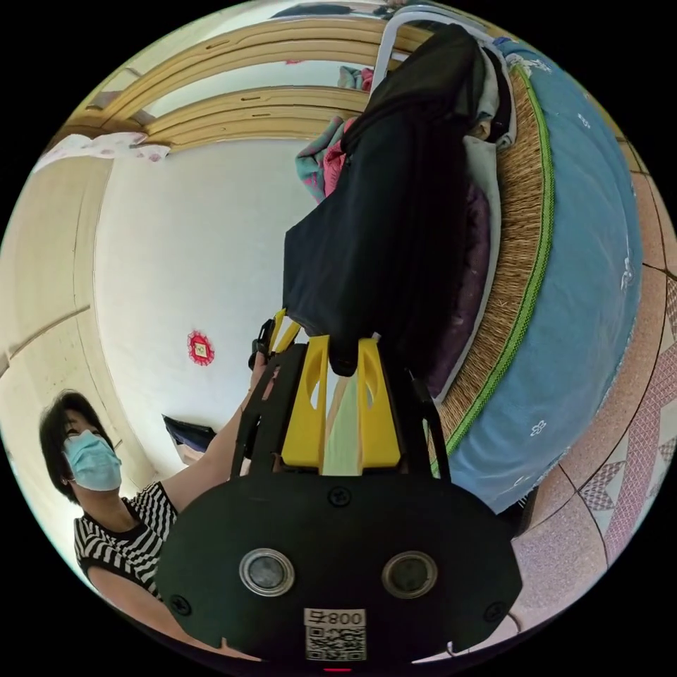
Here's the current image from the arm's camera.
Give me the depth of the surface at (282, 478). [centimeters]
approximately 4.9cm
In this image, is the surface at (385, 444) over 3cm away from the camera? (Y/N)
Y
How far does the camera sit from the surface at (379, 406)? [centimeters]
approximately 7.8cm
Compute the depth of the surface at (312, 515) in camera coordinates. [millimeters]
approximately 40mm
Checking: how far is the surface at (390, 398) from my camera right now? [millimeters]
approximately 81mm
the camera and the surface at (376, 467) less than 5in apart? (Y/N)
Y
